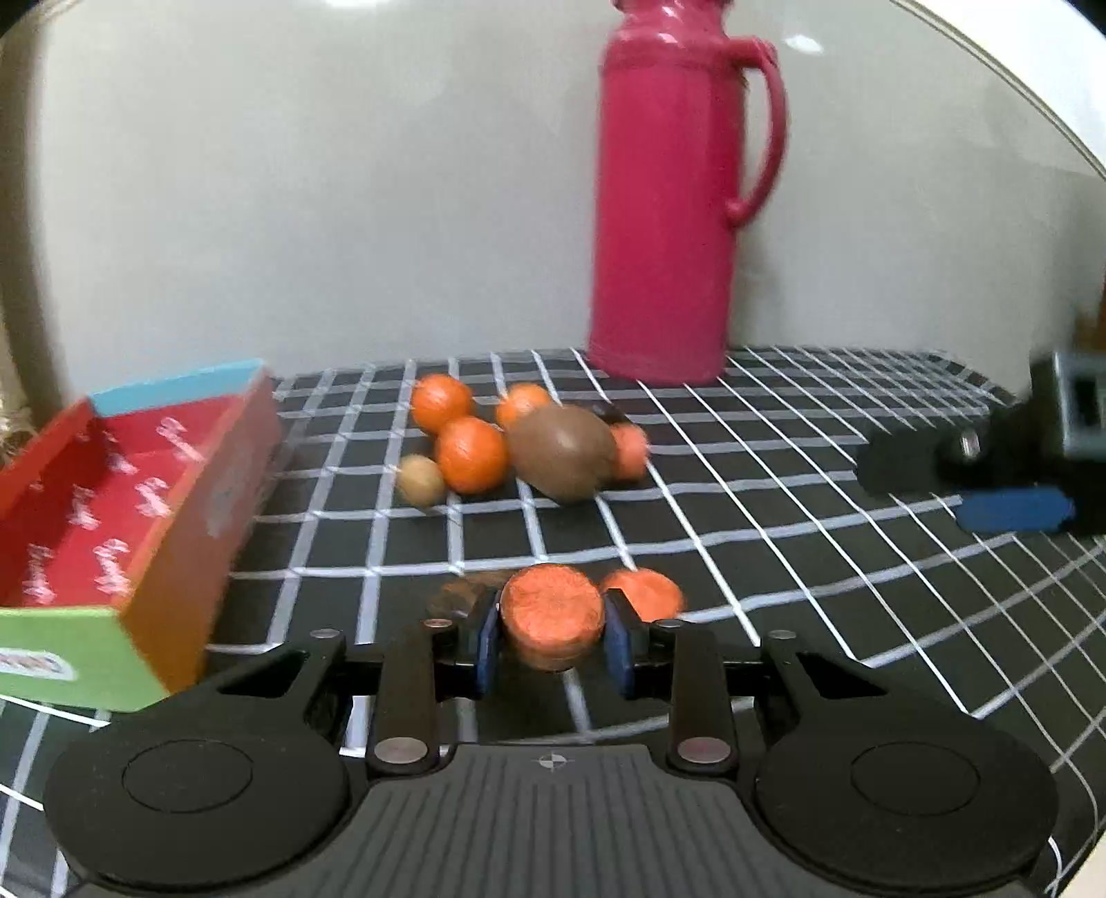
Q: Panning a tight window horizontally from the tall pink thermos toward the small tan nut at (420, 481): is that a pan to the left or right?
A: Left
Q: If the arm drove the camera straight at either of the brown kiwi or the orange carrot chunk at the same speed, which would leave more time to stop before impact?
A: The brown kiwi
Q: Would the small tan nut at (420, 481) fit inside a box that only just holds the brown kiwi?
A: Yes
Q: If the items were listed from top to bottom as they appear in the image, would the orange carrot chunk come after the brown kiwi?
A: Yes
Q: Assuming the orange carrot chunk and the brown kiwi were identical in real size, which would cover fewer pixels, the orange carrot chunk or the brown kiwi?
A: The brown kiwi
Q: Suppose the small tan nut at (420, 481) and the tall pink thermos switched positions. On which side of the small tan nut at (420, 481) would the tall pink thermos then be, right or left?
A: Left
